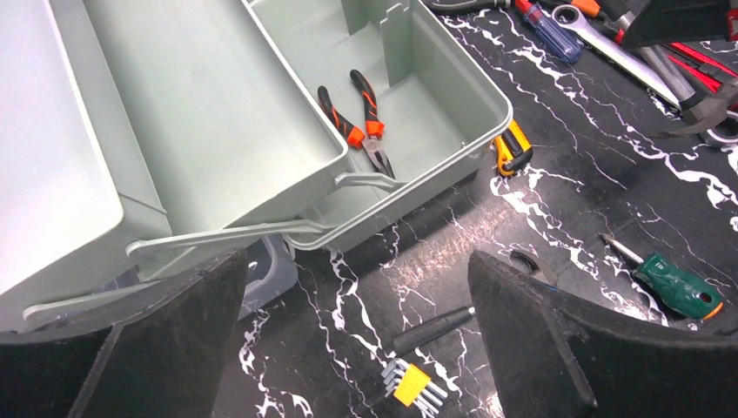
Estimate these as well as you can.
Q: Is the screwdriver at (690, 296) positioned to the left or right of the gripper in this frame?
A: It's right for the screwdriver at (690, 296).
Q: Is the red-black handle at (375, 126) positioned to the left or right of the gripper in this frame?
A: It's right for the red-black handle at (375, 126).
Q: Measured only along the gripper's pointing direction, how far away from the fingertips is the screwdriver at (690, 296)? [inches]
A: About 2.4in, forward only.
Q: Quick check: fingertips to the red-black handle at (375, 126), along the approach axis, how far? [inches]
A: About 10.3in.
